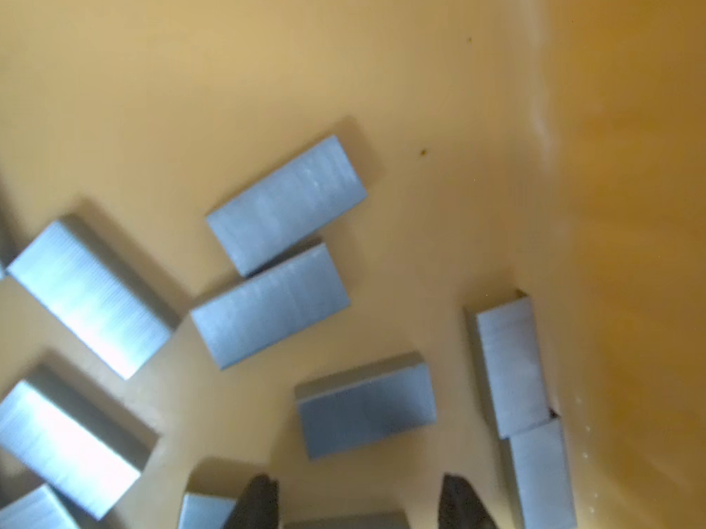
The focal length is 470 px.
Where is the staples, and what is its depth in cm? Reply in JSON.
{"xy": [279, 210], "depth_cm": 8.6}
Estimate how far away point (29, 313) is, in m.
0.087
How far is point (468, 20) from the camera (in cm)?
9.0
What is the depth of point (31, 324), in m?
0.087
